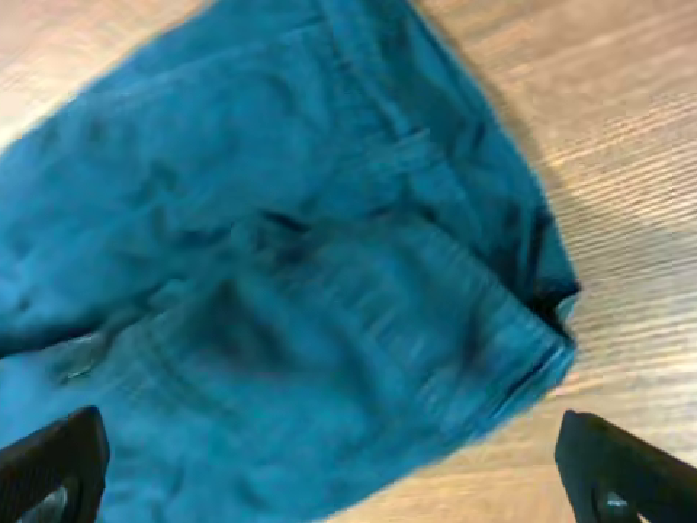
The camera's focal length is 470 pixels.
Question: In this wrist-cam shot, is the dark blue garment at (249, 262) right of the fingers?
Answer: No

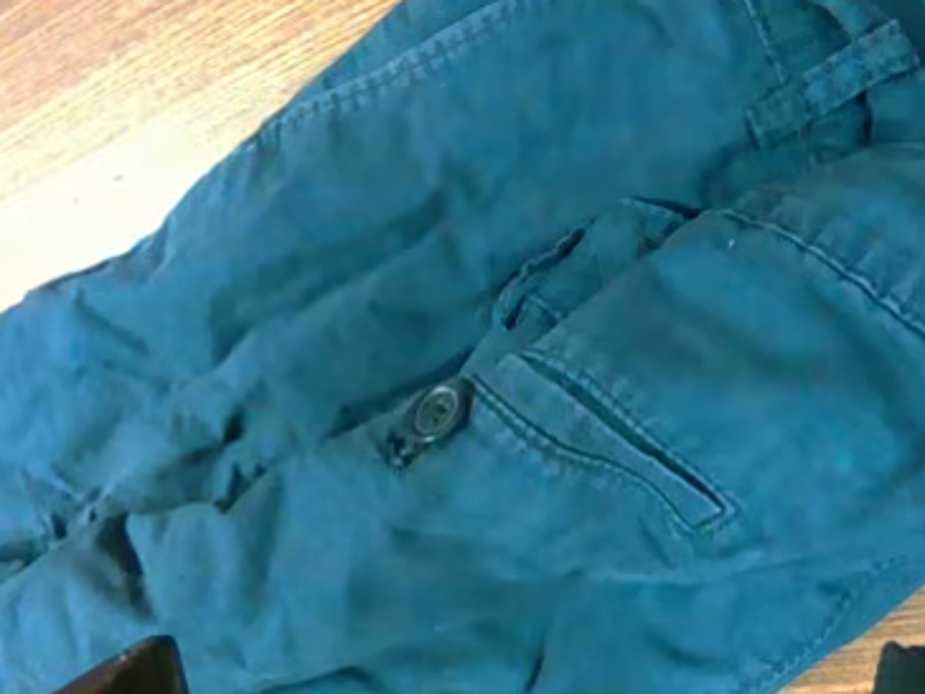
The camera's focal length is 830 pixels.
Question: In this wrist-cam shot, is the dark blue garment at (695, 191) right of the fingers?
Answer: Yes

